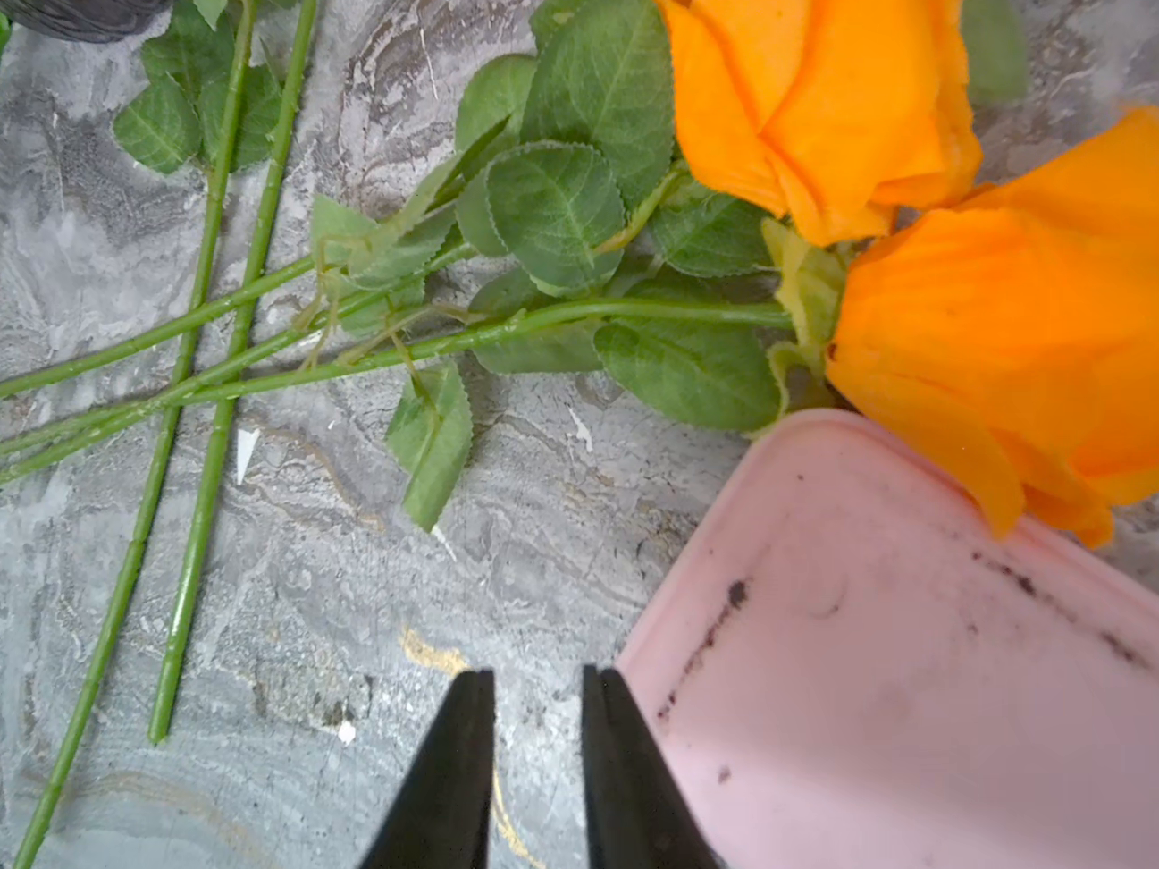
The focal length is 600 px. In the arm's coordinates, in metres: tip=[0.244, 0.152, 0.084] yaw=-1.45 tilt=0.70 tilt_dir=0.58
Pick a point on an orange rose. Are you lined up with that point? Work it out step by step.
Orange rose: at (1051, 337)
Where the gripper would land, going straight down: (643, 595)
Gap right in the picture ≈ 0.077 m
Gap up in the picture ≈ 0.053 m
Picture right, in the arm's axes = (cos(yaw), sin(yaw)) = (cos(-1.45), sin(-1.45)) = (0.121, -0.993)
Picture up, in the arm's axes = (-sin(yaw), cos(yaw)) = (0.993, 0.121)
Move = gap right × picture right + gap up × picture up = 0.077 × (0.121, -0.993) + 0.053 × (0.993, 0.121) = (0.062, -0.070) m
Goal = tip + move = (0.244, 0.152) + (0.062, -0.070) = (0.306, 0.082) m
Distance to move = √(0.062² + (-0.070)²) = 0.094 m
Lined up (within 0.02 m)? 0.094 ≥ 0.02, so no
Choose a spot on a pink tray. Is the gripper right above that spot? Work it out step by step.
Pink tray: at (937, 717)
Where the gripper would land, going straight down: (643, 595)
Gap right in the picture ≈ 0.063 m
Gap up in the picture ≈ -0.011 m
Picture right, in the arm's axes = (cos(yaw), sin(yaw)) = (cos(-1.45), sin(-1.45)) = (0.121, -0.993)
Picture up, in the arm's axes = (-sin(yaw), cos(yaw)) = (0.993, 0.121)
Move = gap right × picture right + gap up × picture up = 0.063 × (0.121, -0.993) + (-0.011) × (0.993, 0.121) = (-0.003, -0.064) m
Goal = tip + move = (0.244, 0.152) + (-0.003, -0.064) = (0.241, 0.088) m
Distance to move = √((-0.003)² + (-0.064)²) = 0.064 m
Lined up (within 0.02 m)? 0.064 ≥ 0.02, so no
